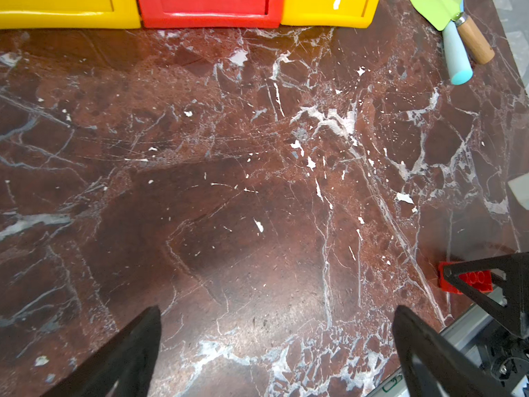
The gripper is lined up with the red bin near (176, 3) once it moves 0.074 metres left and 0.126 metres up.
The approach-axis offset between the TCP and the red bin near (176, 3) is 0.161 metres.
